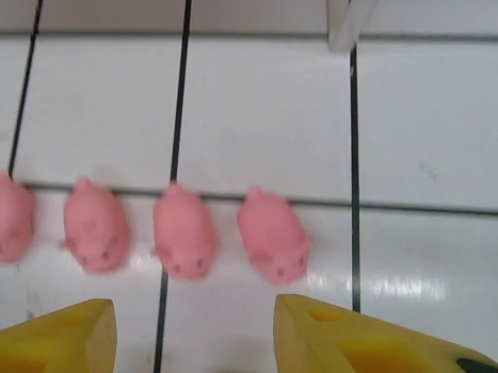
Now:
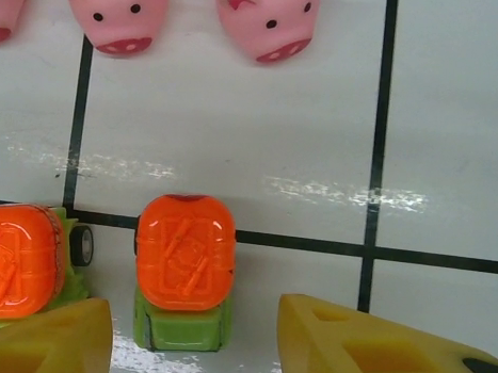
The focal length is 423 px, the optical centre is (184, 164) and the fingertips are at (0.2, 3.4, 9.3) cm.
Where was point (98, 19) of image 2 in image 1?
[177, 268]
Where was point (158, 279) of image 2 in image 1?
out of view
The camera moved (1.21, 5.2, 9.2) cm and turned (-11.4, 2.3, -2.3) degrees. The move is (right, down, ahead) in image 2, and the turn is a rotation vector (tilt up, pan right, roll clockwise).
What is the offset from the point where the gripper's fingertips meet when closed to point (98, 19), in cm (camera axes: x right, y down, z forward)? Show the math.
In image 1: (177, 268)
Lens distortion: small
With the camera's turn undone = (177, 268) rotated by (11.4, -2.3, 2.3) degrees = (158, 181)
Disparity in y = 181 - 19 = 162 px
Pixels from centre = 181 - 164 = 17 px
Depth = (focal length * move down - pixels from centre * move ahead) / disparity = (423 * 5.2 - 17 * 9.2) / 162 = (2199.6 - 156.4) / 162 = 2043.2 / 162 = 12.6 cm
Right of the camera = (x - centre x) * depth / focal length = (98 - 184) * 12.6 / 423 = -2.6 cm
Down from the camera = (y - centre y) * depth / focal length = (19 - 164) * 12.6 / 423 = -4.3 cm
From the fingertips = (right, down, depth) - fingertips = (-2.6, -4.3, 12.6) - (0.2, 3.4, 9.3) = (-2.8, -7.7, 3.3) cm
Would closing now pinch that exact spot? no
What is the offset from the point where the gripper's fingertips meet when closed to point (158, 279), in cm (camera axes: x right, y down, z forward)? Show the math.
In image 1: out of view, so can't triangulate
Depth ~ 10.4 cm
Right of the camera = (x - centre x) * depth / focal length = (158 - 184) * 10.4 / 423 = -0.6 cm
Down from the camera = (y - centre y) * depth / focal length = (279 - 164) * 10.4 / 423 = 2.8 cm
From the fingertips = (right, down, depth) - fingertips = (-0.6, 2.8, 10.4) - (0.2, 3.4, 9.3) = (-0.8, -0.6, 1.1) cm
Would closing now pinch that exact spot? maybe
